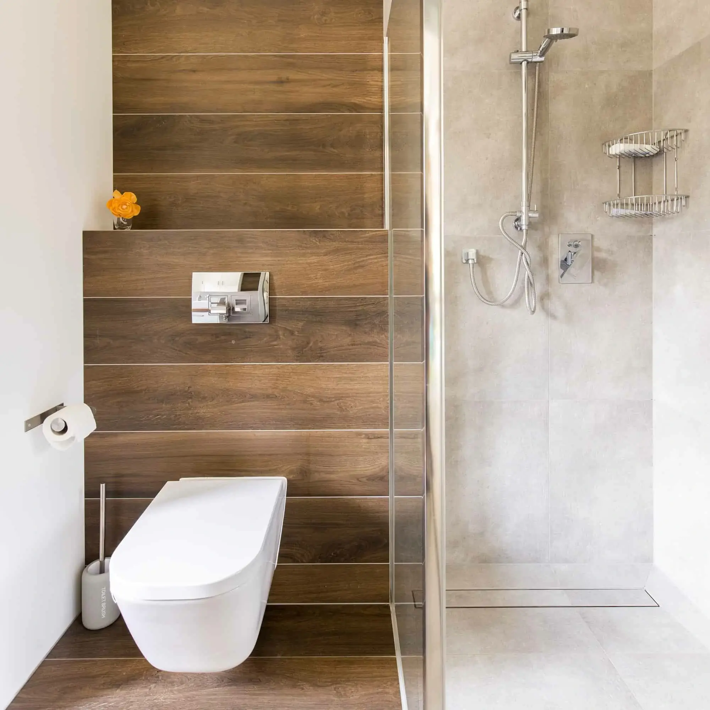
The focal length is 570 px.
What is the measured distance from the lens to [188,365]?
1.91 meters

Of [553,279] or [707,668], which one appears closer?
[707,668]

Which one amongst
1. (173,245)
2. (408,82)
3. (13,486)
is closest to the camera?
(408,82)

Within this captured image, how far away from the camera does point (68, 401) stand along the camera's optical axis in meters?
1.79

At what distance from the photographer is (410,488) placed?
132 cm

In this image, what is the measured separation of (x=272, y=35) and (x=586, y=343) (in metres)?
1.60

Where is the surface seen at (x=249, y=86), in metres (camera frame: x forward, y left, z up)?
(2.13, 0.39, 1.00)

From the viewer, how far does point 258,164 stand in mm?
2154

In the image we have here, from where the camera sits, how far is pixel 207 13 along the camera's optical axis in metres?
2.11

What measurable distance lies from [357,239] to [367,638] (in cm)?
126

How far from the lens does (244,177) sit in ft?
7.07

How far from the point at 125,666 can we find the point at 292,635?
483mm

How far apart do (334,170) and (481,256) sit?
2.11 feet

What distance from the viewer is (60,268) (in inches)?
68.2

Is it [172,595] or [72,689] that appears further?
[72,689]

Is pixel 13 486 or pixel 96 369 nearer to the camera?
pixel 13 486

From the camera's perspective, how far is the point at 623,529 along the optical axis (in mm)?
2061

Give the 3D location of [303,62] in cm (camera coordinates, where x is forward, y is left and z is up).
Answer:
(212, 19, 109)

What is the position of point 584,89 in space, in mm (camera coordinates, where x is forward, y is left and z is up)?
(1947, -779, 903)

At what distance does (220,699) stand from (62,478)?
796mm

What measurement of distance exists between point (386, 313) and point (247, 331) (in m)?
0.46

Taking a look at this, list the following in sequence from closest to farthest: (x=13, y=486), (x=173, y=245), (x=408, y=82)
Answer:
(x=408, y=82)
(x=13, y=486)
(x=173, y=245)

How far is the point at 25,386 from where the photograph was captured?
1.54 meters
